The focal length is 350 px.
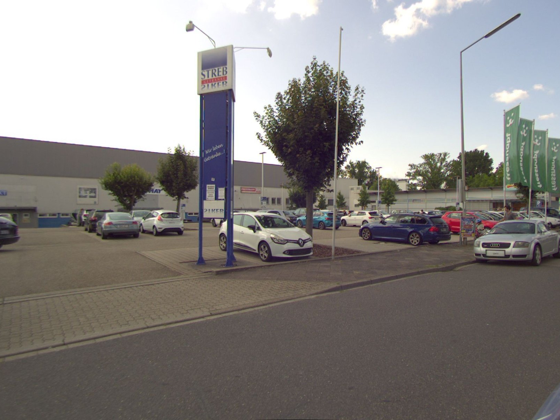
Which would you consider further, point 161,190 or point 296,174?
point 161,190

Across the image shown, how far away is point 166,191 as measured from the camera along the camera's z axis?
2726 cm

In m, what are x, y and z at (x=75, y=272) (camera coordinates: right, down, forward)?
(-5.00, 1.47, 8.80)

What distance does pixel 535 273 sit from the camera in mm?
8329

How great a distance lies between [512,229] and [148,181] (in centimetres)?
3674

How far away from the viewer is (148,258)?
36.8ft

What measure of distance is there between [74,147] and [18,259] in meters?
52.5

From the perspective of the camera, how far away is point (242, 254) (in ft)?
39.7

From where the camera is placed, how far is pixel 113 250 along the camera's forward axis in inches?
510

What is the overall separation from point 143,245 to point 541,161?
25.2 meters

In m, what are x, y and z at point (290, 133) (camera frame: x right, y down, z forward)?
(0.42, -2.86, 13.39)

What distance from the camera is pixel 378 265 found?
982cm

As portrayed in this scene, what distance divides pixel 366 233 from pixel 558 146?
1870 centimetres

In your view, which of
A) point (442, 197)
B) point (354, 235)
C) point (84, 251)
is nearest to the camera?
point (84, 251)

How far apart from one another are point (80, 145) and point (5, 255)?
5124 cm

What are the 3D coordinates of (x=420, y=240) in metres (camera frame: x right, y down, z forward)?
(6.21, 1.29, 15.03)

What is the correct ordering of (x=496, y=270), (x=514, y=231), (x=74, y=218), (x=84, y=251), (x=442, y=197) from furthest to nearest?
(x=442, y=197)
(x=74, y=218)
(x=84, y=251)
(x=514, y=231)
(x=496, y=270)

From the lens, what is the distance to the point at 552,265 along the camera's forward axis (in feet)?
32.0

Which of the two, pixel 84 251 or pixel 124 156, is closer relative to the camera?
pixel 84 251

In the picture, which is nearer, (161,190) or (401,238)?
(401,238)

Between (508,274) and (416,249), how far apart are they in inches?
190

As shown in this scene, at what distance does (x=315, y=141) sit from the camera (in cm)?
1304

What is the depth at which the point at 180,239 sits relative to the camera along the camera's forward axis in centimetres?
1875
